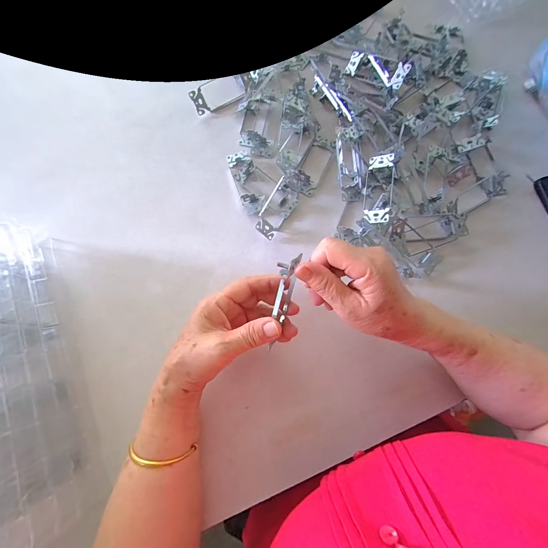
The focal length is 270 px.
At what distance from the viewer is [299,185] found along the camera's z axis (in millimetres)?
395

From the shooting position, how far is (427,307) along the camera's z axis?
10.73 inches

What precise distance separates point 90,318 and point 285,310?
0.256 meters

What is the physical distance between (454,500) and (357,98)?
18.99 inches

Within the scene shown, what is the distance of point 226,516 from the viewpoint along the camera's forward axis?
29.9cm

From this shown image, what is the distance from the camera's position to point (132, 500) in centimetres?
24.4

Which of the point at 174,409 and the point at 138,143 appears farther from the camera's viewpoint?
the point at 138,143

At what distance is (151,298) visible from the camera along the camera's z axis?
35.6 cm

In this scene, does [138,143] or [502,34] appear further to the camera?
[502,34]

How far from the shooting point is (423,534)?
7.43 inches

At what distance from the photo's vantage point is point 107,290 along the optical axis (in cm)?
35.5

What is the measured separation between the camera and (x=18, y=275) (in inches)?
12.12

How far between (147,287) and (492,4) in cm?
79.3

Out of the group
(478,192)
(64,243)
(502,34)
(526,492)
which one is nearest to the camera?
(526,492)

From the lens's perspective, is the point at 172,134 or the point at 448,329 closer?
the point at 448,329

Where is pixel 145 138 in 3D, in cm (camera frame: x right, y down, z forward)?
(-20.5, -21.6, 42.4)

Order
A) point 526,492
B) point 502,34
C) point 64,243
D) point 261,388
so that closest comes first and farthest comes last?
point 526,492 → point 261,388 → point 64,243 → point 502,34

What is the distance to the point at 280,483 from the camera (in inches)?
12.36

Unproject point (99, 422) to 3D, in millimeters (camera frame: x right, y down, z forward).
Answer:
(-210, 180, 321)

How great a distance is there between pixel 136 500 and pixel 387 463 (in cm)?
23.1

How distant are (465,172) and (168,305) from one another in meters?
0.471

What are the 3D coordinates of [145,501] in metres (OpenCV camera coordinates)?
(-0.119, 0.212, 0.247)

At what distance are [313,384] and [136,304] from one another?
256 mm
